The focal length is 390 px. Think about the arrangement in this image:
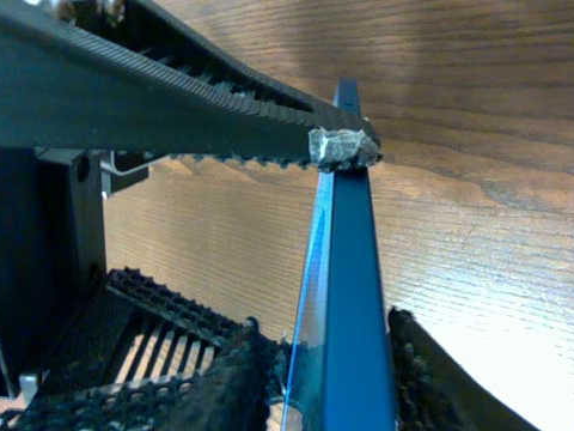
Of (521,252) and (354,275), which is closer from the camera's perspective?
(354,275)

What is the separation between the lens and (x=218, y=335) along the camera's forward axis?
5.35 inches

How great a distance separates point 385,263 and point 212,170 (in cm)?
17.2

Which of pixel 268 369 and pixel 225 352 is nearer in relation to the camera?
pixel 225 352

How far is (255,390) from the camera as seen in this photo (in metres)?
0.087

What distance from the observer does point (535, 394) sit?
0.181 metres

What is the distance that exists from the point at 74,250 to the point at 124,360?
0.041 m

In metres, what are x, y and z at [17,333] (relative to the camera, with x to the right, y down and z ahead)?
(-0.073, 0.032, 0.111)

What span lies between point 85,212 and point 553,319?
0.204m

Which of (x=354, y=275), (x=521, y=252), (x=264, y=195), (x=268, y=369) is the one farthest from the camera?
(x=264, y=195)

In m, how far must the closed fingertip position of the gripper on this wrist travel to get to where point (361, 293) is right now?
0.030

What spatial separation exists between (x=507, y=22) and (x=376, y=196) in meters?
0.117

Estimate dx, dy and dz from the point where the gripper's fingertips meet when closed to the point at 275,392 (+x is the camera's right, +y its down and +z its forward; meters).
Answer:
(-0.010, 0.020, 0.026)

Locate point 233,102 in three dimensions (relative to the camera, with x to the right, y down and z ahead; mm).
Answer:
(-9, -19, 65)

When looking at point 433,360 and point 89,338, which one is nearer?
point 433,360

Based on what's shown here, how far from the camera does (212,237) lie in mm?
330

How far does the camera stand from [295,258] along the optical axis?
0.275 m

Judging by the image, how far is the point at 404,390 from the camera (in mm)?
75

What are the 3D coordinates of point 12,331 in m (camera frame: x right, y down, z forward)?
(-0.073, 0.031, 0.109)

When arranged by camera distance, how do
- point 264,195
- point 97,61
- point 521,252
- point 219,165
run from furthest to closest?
point 219,165 → point 264,195 → point 521,252 → point 97,61

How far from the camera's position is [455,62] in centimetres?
21.1

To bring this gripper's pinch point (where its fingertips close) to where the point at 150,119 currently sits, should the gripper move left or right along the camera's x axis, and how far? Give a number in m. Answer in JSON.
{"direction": "left", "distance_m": 0.027}

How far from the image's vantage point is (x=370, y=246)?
81mm

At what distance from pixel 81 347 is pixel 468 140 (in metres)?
0.199

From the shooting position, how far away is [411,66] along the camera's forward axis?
0.226 meters

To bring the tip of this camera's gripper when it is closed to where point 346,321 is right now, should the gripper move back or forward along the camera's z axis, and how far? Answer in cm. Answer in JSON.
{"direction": "back", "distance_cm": 2.5}

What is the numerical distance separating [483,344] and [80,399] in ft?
0.599
